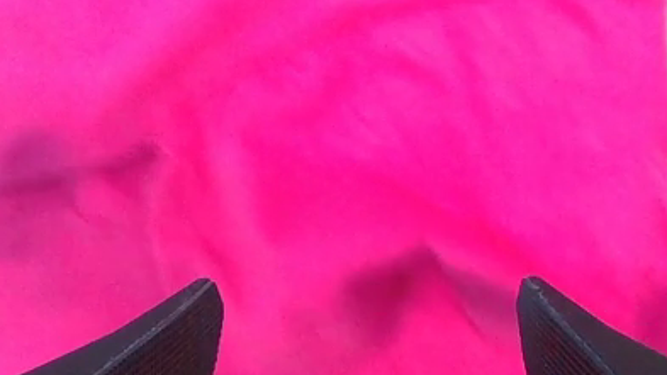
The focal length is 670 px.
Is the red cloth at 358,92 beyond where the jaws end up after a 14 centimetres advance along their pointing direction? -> no
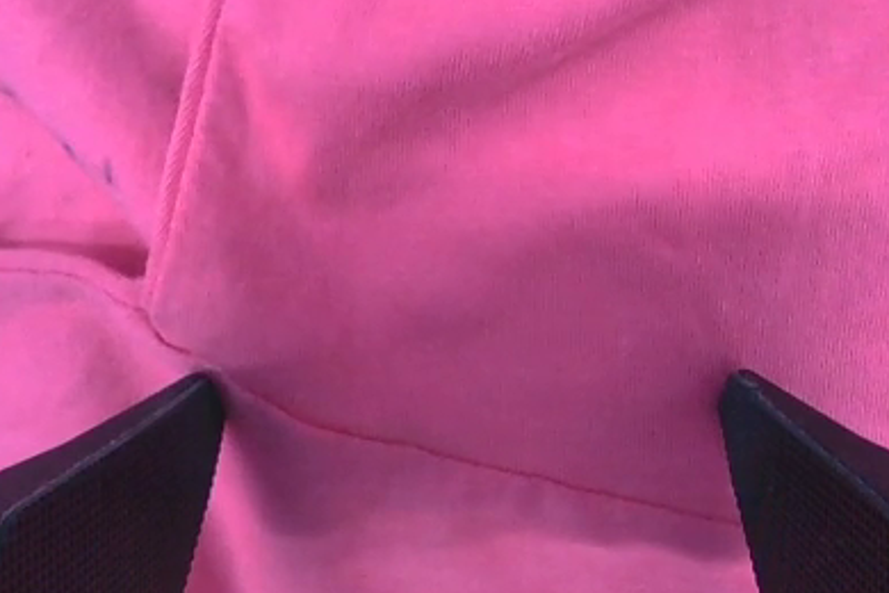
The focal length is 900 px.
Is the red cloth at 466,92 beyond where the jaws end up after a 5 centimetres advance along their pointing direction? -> no
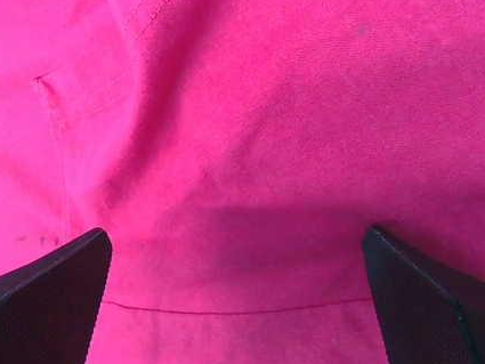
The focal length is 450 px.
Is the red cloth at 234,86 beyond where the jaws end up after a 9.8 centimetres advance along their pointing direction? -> no
